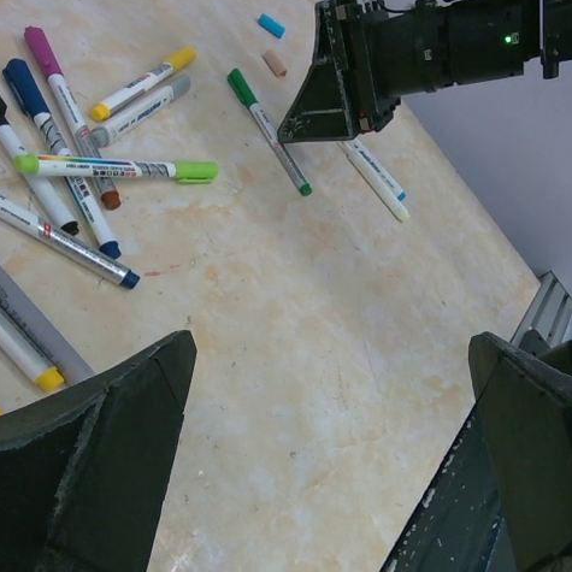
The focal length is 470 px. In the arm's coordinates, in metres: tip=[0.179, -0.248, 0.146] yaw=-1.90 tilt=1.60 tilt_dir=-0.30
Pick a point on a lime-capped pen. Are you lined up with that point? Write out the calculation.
Lime-capped pen: pixel (47, 165)
Spot straight below the gripper: (170, 471)
Error right in the picture ≈ -0.113 m
Error up in the picture ≈ 0.122 m
Picture right, in the arm's axes = (cos(yaw), sin(yaw)) = (cos(-1.90), sin(-1.90)) = (-0.323, -0.946)
Picture up, in the arm's axes = (-sin(yaw), cos(yaw)) = (0.946, -0.323)
Move = error right × picture right + error up × picture up = -0.113 × (-0.323, -0.946) + 0.122 × (0.946, -0.323) = (0.152, 0.067) m
New position = tip + move = (0.179, -0.248) + (0.152, 0.067) = (0.331, -0.181) m
Length of the move = √(0.152² + 0.067²) = 0.166 m
Lined up (within 0.02 m)? 0.166 ≥ 0.02, so no
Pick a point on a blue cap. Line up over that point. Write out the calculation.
Blue cap: pixel (19, 78)
Spot straight below the gripper: (170, 471)
Error right in the picture ≈ -0.154 m
Error up in the picture ≈ 0.189 m
Picture right, in the arm's axes = (cos(yaw), sin(yaw)) = (cos(-1.90), sin(-1.90)) = (-0.323, -0.946)
Picture up, in the arm's axes = (-sin(yaw), cos(yaw)) = (0.946, -0.323)
Move = error right × picture right + error up × picture up = -0.154 × (-0.323, -0.946) + 0.189 × (0.946, -0.323) = (0.229, 0.085) m
New position = tip + move = (0.179, -0.248) + (0.229, 0.085) = (0.408, -0.163) m
Length of the move = √(0.229² + 0.085²) = 0.244 m
Lined up to begin with (within 0.02 m)? 0.244 ≥ 0.02, so no
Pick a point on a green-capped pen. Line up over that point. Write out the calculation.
Green-capped pen: pixel (236, 81)
Spot straight below the gripper: (170, 471)
Error right in the picture ≈ -0.034 m (as if seen from straight overhead; perspective puts the point's pixel right of the landing spot)
Error up in the picture ≈ 0.343 m
Picture right, in the arm's axes = (cos(yaw), sin(yaw)) = (cos(-1.90), sin(-1.90)) = (-0.323, -0.946)
Picture up, in the arm's axes = (-sin(yaw), cos(yaw)) = (0.946, -0.323)
Move = error right × picture right + error up × picture up = -0.034 × (-0.323, -0.946) + 0.343 × (0.946, -0.323) = (0.335, -0.079) m
New position = tip + move = (0.179, -0.248) + (0.335, -0.079) = (0.514, -0.327) m
Length of the move = √(0.335² + (-0.079)²) = 0.344 m
Lined up to begin with (within 0.02 m)? 0.344 ≥ 0.02, so no
